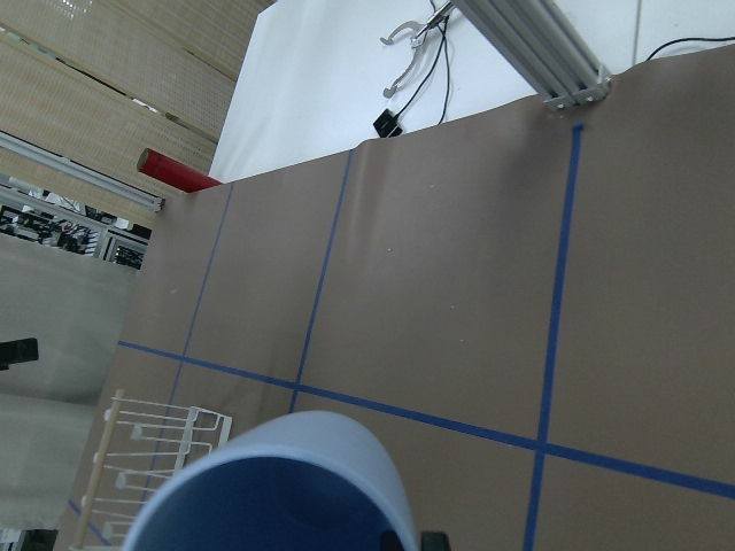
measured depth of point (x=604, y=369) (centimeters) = 48.6
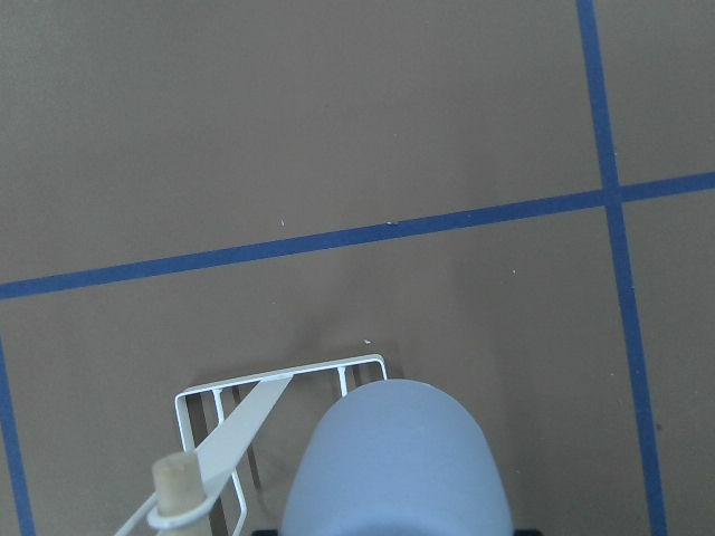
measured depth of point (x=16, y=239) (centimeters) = 33.7
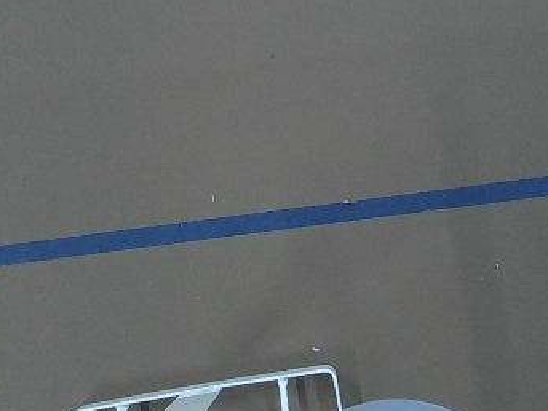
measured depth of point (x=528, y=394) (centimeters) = 36.0
